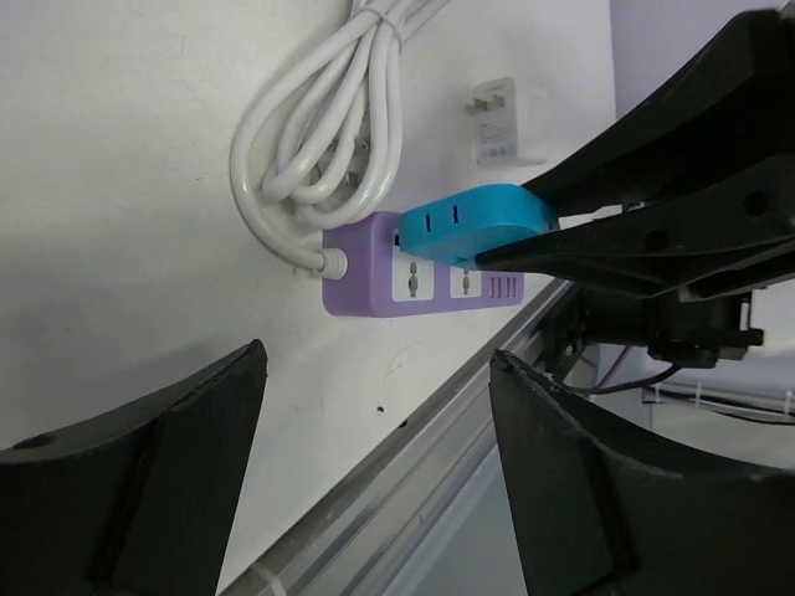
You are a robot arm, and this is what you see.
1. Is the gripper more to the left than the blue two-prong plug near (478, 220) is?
yes
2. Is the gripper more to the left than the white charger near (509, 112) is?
yes
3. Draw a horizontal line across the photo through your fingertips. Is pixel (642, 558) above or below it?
In the photo, pixel (642, 558) is below the fingertips.
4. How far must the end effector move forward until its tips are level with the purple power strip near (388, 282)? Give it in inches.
Roughly 2.5 in ahead of the tips.
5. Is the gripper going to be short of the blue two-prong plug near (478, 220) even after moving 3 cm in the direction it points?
yes
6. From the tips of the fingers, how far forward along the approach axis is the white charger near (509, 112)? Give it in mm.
Still 216 mm.
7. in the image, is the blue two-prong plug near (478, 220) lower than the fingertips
No.
